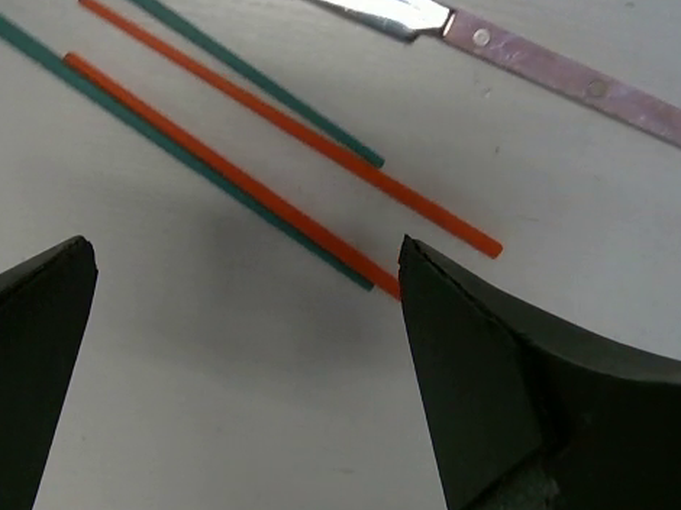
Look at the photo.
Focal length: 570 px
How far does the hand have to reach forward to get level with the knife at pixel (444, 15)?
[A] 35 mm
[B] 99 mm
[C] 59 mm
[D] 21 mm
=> [B]
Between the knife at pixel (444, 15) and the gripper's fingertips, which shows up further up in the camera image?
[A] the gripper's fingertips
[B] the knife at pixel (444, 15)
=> [B]
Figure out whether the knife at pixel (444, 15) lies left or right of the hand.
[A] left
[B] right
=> [B]
